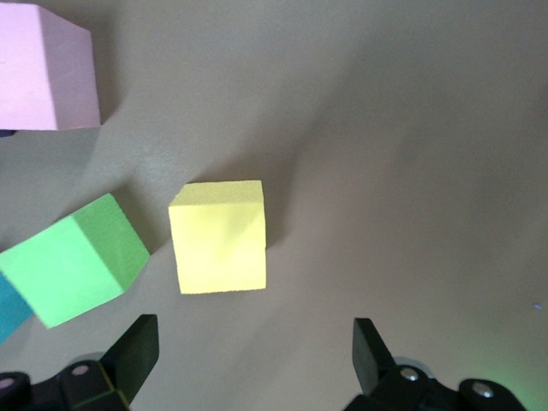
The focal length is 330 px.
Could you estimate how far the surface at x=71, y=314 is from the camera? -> 22.2 centimeters
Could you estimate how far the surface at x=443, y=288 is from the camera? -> 31.1 centimeters
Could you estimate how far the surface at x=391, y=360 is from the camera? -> 11.7 centimeters
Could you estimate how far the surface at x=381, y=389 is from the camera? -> 9.5 centimeters
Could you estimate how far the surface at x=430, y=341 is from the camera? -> 32.7 centimeters
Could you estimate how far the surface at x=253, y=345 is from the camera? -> 31.1 centimeters
